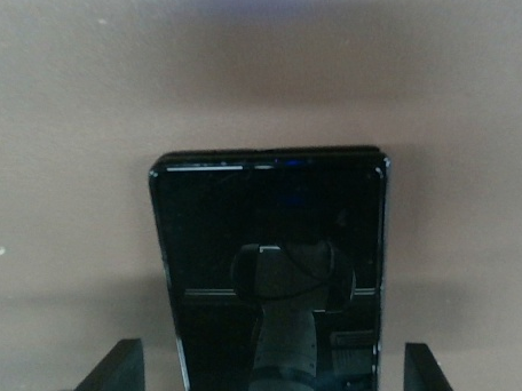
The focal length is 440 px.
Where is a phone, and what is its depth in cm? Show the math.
Pixel: (270, 232)
Edges: (171, 305), (381, 305)
Apparent size = 381 - 171 = 210 px
True size ≈ 7.1 cm
Depth = focal length × true size / apparent size = 440 × 7.1 / 210 = 14.9 cm
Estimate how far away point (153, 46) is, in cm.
12.5
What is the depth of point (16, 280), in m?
0.156
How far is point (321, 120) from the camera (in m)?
0.135
